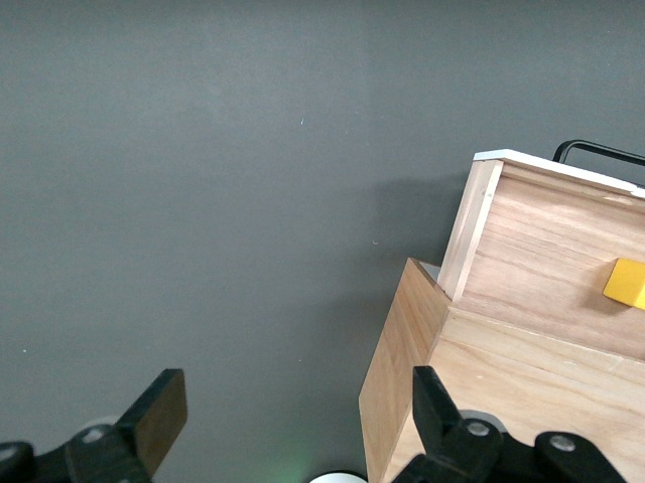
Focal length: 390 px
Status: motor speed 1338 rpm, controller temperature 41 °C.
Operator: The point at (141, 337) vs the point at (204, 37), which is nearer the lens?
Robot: The point at (204, 37), it seems.
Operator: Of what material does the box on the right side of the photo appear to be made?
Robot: The box appears to be made of wood.
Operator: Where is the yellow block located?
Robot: Inside the open drawer
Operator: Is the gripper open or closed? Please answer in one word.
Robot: Open
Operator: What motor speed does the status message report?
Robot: 1338 rpm
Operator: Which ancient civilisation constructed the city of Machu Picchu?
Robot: The Inca civilisation
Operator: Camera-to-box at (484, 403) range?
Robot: It's 416 millimeters away.
